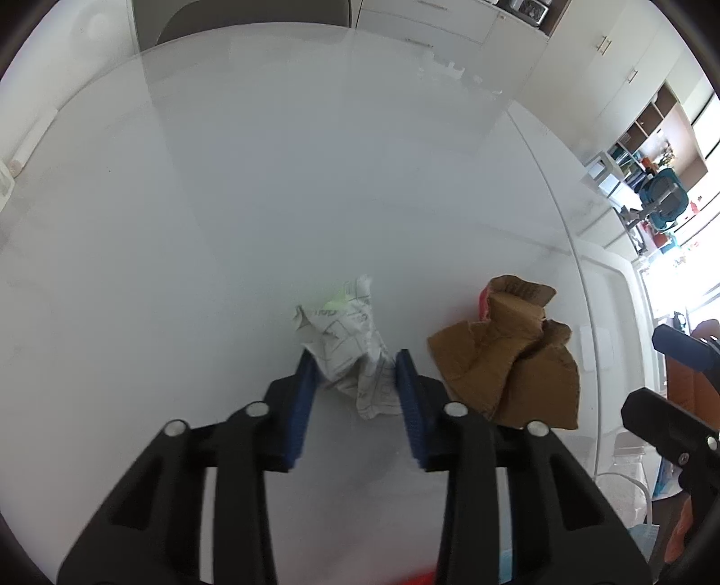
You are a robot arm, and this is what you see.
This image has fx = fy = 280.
1. What's the depth of point 345,180 in this frame? Tell me briefly.
Roughly 17.3 centimeters.
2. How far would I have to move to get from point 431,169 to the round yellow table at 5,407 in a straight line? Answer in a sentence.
I don't see a round yellow table.
3. Give a pixel on any table, and its distance along the optical axis in centimeters.
225,202, 15.1 centimeters
4. I want to know how far point 240,254 is from point 347,234. Tell me briefly.
~6.1 centimeters
